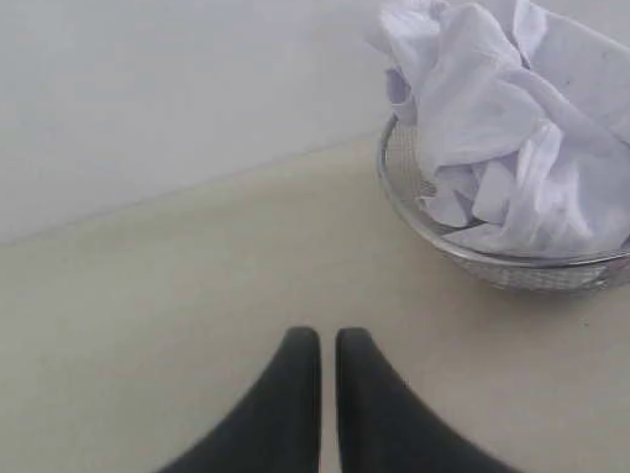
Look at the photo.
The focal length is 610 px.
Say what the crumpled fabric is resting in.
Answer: The crumpled fabric is resting in a metal mesh basket.
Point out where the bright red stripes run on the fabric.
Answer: The fabric has no bright red stripes; it is plain white.
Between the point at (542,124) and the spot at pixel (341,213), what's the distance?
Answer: 233 mm
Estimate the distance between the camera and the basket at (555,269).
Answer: 340 mm
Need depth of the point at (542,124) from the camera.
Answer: 342 mm
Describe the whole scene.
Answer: A round wire mesh basket holding crumpled white cloth sits at the upper right on a pale beige surface, with a plain, pale background behind it. Two dark gripper fingers reach in from the bottom, and most of the surface is bare.
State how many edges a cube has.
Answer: A cube has twelve edges.
